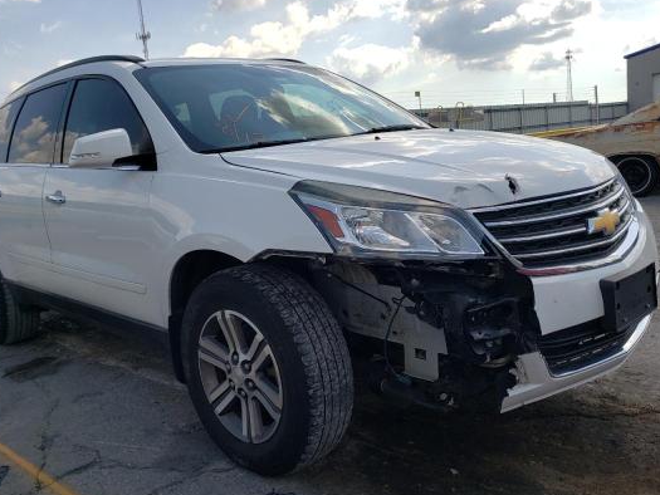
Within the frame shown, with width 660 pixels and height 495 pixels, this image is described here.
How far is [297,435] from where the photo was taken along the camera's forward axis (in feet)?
8.88

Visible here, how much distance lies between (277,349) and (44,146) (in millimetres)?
2515

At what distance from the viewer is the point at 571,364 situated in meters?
2.64

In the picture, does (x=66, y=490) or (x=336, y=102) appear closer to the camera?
(x=66, y=490)

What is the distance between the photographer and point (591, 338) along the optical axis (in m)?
2.72

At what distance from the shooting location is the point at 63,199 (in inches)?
154

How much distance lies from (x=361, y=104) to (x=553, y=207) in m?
1.77

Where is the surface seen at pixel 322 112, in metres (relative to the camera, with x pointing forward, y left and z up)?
(3.80, 0.04, 0.74)

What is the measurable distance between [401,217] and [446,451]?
1.23m

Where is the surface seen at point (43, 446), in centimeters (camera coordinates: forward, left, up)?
(346, 146, -102)

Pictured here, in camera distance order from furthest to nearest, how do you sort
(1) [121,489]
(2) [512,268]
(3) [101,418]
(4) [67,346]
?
(4) [67,346], (3) [101,418], (1) [121,489], (2) [512,268]

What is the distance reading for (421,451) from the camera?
10.3ft

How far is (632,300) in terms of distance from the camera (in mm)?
2811

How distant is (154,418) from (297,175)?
1.76 metres

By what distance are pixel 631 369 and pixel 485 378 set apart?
73.4 inches

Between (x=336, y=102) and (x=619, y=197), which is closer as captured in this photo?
(x=619, y=197)

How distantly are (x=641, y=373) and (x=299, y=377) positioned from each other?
7.45 ft

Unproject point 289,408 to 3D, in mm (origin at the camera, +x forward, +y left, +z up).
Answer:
(2694, 157, -631)

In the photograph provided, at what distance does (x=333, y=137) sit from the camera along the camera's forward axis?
11.5 feet

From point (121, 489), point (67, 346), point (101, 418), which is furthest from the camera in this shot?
point (67, 346)

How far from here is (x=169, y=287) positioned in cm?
324

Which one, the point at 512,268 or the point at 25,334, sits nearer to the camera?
the point at 512,268

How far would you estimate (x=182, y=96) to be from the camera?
357cm
